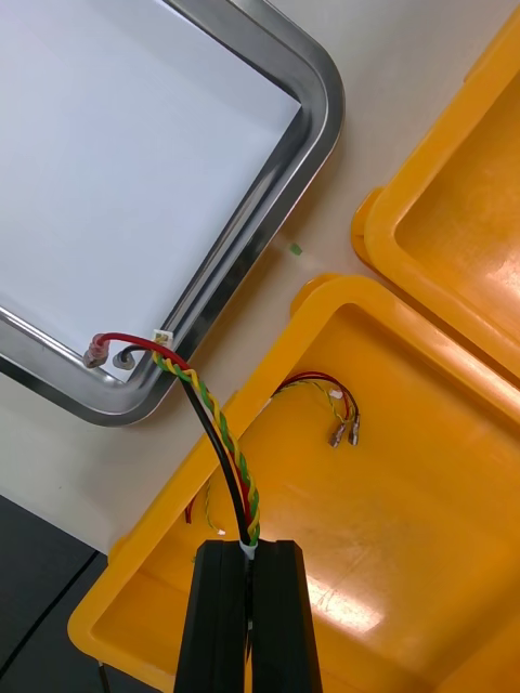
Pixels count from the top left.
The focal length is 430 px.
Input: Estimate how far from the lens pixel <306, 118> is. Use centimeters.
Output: approximately 24.4 cm
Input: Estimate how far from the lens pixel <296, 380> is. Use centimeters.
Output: approximately 29.5 cm
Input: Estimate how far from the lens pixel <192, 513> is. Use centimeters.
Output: approximately 33.0 cm
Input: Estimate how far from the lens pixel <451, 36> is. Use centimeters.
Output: approximately 24.3 cm
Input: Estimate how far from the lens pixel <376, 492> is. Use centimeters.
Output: approximately 32.3 cm
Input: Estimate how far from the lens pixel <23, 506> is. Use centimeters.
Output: approximately 33.1 cm
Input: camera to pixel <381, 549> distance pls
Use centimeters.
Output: approximately 33.8 cm
